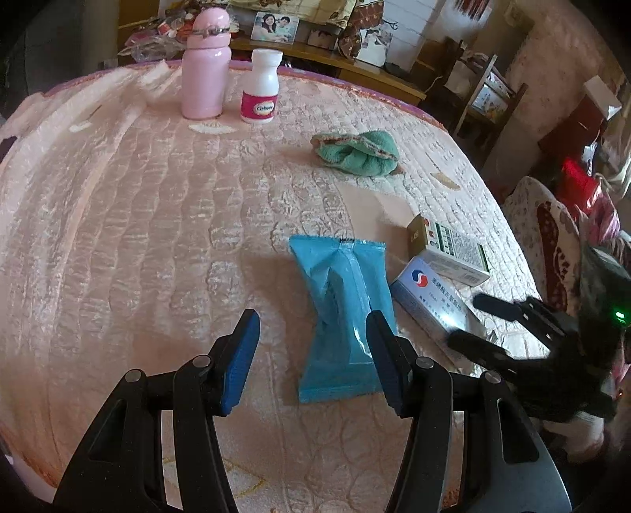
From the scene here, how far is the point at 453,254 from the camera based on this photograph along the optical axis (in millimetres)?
219

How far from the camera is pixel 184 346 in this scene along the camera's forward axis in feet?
0.455

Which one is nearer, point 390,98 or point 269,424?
point 269,424

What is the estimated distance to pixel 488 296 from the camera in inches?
7.32

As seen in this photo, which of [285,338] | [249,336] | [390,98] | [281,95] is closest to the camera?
[249,336]

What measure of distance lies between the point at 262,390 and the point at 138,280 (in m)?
0.122

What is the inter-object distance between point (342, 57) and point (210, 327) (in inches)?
61.64

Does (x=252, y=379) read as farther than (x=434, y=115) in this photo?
No

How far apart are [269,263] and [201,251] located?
0.056 m

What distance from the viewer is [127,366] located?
4.60 inches

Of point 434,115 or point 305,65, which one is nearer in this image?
point 305,65

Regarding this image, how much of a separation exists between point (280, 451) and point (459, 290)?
0.233 metres

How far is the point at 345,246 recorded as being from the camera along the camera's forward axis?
18.6cm

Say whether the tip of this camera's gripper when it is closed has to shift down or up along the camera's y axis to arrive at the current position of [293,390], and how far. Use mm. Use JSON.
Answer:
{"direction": "down", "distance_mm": 52}

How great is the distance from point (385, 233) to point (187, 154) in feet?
0.781

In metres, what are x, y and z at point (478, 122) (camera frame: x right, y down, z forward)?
(1.029, -0.839, 1.059)

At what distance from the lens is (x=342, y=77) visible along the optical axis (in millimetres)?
1054

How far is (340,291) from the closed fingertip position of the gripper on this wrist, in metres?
0.040

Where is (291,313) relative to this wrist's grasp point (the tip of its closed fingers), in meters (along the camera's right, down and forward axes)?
(-0.015, 0.005, 0.043)

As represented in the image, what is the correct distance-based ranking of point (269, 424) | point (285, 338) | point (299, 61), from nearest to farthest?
1. point (269, 424)
2. point (285, 338)
3. point (299, 61)

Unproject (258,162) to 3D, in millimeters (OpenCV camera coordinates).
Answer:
(-60, -107, 254)

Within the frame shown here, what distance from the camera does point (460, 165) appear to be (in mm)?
447

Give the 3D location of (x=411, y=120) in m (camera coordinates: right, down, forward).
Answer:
(0.249, -0.345, 0.505)

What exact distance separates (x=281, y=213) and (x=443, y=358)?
0.663 ft

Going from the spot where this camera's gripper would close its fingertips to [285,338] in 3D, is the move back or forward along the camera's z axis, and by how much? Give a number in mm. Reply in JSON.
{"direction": "forward", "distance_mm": 32}

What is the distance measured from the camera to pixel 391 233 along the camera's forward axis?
24.8 centimetres

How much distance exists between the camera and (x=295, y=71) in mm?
503
